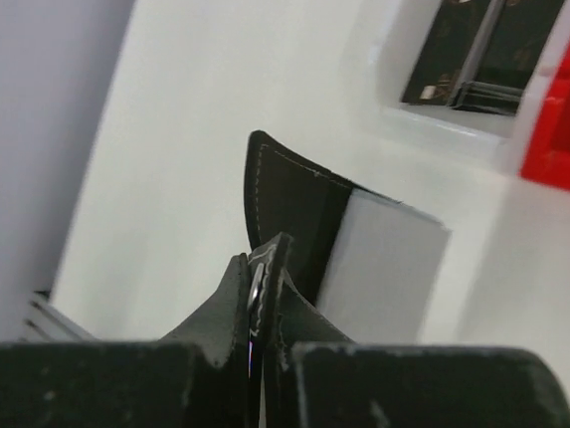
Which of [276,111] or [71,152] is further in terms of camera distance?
[71,152]

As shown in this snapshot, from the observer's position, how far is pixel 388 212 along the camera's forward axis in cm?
19.6

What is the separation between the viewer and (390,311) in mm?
201

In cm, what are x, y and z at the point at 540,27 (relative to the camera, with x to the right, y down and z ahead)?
(18.2, -13.3, 31.5)

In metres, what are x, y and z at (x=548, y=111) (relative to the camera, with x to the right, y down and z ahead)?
(0.157, -0.061, 0.264)

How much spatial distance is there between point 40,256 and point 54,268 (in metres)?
0.032

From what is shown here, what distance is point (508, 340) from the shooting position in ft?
1.059

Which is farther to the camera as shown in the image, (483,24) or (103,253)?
(103,253)

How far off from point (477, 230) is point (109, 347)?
1.139ft

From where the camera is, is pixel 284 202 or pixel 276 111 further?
pixel 276 111

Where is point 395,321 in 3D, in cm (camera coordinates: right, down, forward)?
(5.1, 5.0, 20.3)

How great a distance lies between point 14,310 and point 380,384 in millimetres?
703

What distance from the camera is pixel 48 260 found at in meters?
0.618

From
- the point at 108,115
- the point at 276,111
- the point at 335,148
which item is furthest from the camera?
the point at 108,115

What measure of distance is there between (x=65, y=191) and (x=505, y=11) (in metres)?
0.571

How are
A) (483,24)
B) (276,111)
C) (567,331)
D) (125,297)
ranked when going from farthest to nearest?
(125,297) → (276,111) → (483,24) → (567,331)

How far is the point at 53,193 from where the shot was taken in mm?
594

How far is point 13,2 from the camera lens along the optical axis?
1.585 ft

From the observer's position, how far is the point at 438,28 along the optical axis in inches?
14.06

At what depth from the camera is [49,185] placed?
0.585 metres

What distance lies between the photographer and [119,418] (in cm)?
3.0

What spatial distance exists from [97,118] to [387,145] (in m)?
0.437

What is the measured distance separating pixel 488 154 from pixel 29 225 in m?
0.571
